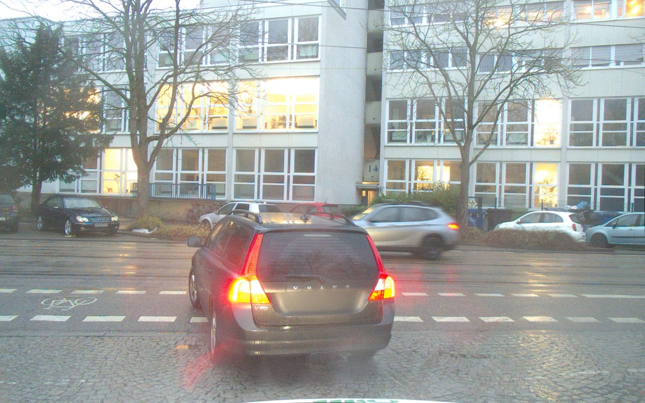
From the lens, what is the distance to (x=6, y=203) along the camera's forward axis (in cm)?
1981

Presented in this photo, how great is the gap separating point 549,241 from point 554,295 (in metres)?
12.1

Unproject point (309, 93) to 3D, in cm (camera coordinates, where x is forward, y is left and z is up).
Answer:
(3351, 115, 619)

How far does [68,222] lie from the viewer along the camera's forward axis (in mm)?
19456

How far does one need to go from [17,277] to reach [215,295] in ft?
23.2

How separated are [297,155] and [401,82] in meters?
8.29

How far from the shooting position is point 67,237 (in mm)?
19039

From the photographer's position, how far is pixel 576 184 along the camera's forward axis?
33059 mm

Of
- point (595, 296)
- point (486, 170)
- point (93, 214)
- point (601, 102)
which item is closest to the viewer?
point (595, 296)

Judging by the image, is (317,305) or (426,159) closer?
(317,305)

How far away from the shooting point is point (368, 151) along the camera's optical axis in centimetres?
4036

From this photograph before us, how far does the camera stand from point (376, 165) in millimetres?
36337

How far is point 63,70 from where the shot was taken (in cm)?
2607

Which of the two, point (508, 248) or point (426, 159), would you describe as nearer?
point (508, 248)

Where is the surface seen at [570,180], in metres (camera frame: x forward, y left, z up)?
(37.17, -16.64, 1.13)

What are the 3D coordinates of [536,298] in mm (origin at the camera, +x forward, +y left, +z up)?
(9557, -3677, -1681)

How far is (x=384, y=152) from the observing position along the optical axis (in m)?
35.3

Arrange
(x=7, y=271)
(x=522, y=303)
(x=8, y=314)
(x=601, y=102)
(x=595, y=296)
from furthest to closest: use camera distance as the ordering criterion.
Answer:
(x=601, y=102) > (x=7, y=271) > (x=595, y=296) > (x=522, y=303) > (x=8, y=314)

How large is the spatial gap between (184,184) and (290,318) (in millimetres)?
31964

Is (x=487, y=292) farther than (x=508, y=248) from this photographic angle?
No

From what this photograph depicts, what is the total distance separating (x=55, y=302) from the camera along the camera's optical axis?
834 cm

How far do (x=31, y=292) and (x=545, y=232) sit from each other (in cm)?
1845

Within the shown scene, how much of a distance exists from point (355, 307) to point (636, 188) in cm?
3212
